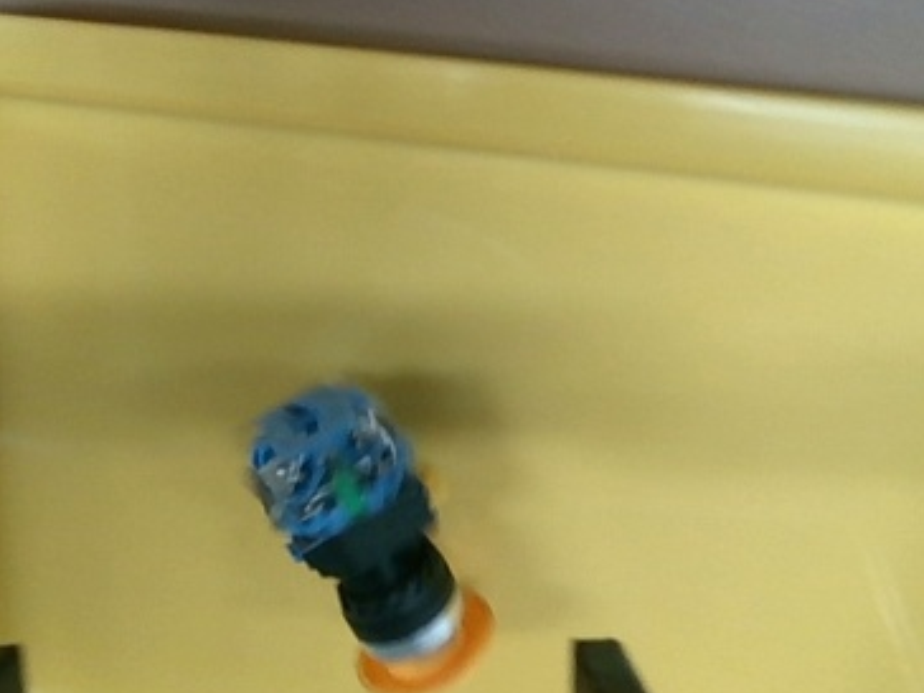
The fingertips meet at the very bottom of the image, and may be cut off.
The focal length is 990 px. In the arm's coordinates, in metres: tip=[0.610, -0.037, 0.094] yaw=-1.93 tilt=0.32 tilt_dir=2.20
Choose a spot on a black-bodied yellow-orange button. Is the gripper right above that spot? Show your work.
Black-bodied yellow-orange button: at (361, 544)
Where the gripper would land: (363, 464)
Offset right in the image ≈ 0.001 m
Offset up in the image ≈ -0.017 m
Image right, in the arm's axes = (cos(yaw), sin(yaw)) = (cos(-1.93), sin(-1.93)) = (-0.352, -0.936)
Image up, in the arm's axes = (-sin(yaw), cos(yaw)) = (0.936, -0.352)
Move = offset right × image right + offset up × image up = 0.001 × (-0.352, -0.936) + (-0.017) × (0.936, -0.352) = (-0.016, 0.005) m
New position = tip + move = (0.610, -0.037) + (-0.016, 0.005) = (0.594, -0.032) m
Distance to move = √((-0.016)² + 0.005²) = 0.017 m
Lined up (within 0.02 m)? 0.017 < 0.02, so yes
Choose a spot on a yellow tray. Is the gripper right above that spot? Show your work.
Yellow tray: at (762, 354)
Where the gripper would land: (363, 464)
Offset right in the image ≈ 0.091 m
Offset up in the image ≈ 0.019 m
Image right, in the arm's axes = (cos(yaw), sin(yaw)) = (cos(-1.93), sin(-1.93)) = (-0.352, -0.936)
Image up, in the arm's axes = (-sin(yaw), cos(yaw)) = (0.936, -0.352)
Move = offset right × image right + offset up × image up = 0.091 × (-0.352, -0.936) + 0.019 × (0.936, -0.352) = (-0.014, -0.092) m
New position = tip + move = (0.610, -0.037) + (-0.014, -0.092) = (0.596, -0.129) m
Distance to move = √((-0.014)² + (-0.092)²) = 0.093 m
Lined up (within 0.02 m)? 0.093 ≥ 0.02, so no
